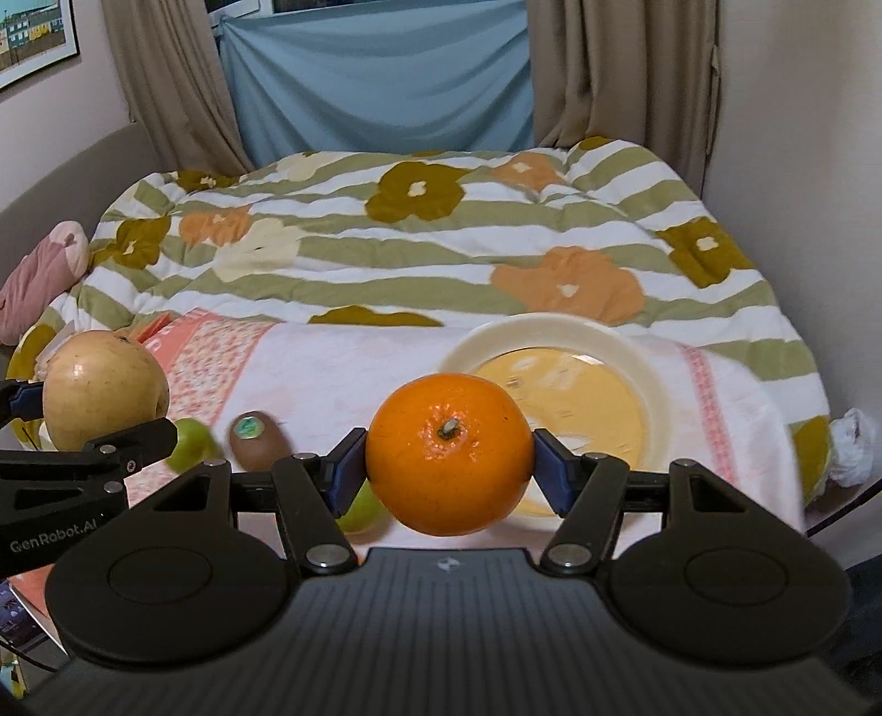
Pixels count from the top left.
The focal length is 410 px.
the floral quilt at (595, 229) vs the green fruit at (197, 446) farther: The floral quilt
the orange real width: 5.2 centimetres
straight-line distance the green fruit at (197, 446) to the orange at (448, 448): 27.4 centimetres
